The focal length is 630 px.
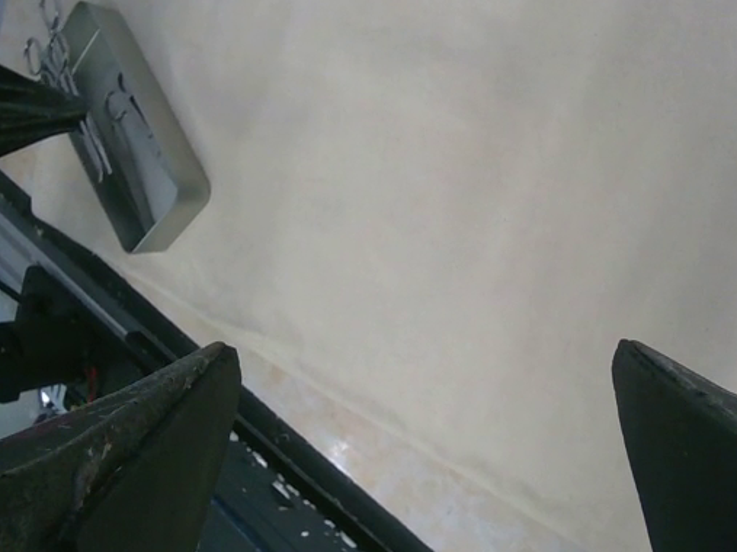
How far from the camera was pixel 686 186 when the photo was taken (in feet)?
0.962

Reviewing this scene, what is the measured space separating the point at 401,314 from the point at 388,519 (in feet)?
0.479

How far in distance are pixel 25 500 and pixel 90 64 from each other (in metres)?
0.528

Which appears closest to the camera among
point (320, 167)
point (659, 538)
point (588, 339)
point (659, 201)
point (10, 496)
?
point (10, 496)

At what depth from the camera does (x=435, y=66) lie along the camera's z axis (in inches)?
14.58

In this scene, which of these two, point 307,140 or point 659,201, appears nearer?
point 659,201

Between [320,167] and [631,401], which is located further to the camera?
[320,167]

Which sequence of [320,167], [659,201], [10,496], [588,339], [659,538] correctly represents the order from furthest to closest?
1. [320,167]
2. [588,339]
3. [659,201]
4. [659,538]
5. [10,496]

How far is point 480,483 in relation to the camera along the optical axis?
37.7 centimetres

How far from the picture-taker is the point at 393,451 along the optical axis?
41.8cm

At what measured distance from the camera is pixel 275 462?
0.497 m

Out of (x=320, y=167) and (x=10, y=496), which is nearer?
(x=10, y=496)

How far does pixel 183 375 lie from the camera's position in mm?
122

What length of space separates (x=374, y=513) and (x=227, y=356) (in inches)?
13.03

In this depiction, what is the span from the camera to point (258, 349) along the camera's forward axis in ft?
1.570

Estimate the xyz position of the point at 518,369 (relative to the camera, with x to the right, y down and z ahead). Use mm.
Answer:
(87, 54, 356)

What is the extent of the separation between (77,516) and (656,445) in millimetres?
97

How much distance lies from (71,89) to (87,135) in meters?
0.050

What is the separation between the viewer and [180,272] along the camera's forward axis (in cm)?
52.3

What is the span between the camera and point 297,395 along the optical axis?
1.524ft

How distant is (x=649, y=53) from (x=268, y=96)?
0.259 m

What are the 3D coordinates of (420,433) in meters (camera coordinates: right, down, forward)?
(0.034, 0.100, 0.400)

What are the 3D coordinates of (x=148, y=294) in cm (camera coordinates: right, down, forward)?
(-18.2, 1.5, 55.3)
